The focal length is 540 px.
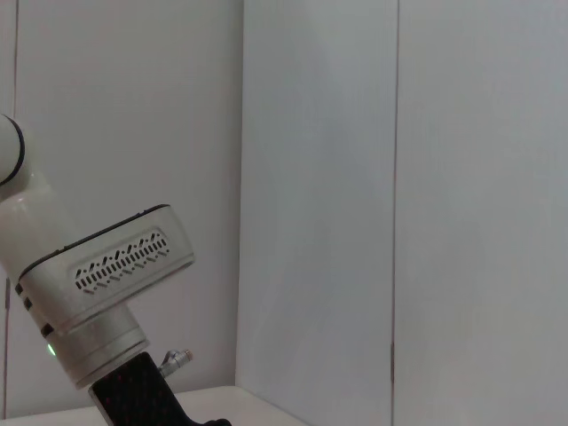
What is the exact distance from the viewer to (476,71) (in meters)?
0.59

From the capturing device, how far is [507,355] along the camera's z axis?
0.55 m

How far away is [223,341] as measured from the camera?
102.7cm

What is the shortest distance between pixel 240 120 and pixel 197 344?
16.89 inches

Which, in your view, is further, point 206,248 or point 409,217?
point 206,248

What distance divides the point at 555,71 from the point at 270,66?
52.6 centimetres

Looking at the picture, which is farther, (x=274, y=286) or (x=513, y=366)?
(x=274, y=286)

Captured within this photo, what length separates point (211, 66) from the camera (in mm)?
983

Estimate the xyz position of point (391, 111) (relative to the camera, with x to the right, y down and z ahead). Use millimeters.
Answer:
(132, -134, 697)

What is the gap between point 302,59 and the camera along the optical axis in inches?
34.02

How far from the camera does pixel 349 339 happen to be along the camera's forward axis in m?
0.76

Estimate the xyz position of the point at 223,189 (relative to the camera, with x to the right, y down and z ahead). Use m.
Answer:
(-0.126, -0.047, 1.011)

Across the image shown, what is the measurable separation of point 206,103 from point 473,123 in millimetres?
535

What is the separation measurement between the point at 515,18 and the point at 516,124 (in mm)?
110

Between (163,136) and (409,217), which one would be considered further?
(163,136)

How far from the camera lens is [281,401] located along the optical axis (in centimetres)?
89.0

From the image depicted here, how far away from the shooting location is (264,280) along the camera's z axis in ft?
3.08

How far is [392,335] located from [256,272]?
13.25 inches

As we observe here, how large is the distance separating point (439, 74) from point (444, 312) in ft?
0.91

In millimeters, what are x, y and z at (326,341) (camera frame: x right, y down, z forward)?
(54, 188, 799)

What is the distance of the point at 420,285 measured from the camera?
0.65 metres

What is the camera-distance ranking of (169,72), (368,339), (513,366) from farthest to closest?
(169,72)
(368,339)
(513,366)

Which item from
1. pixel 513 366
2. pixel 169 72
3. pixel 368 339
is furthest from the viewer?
pixel 169 72
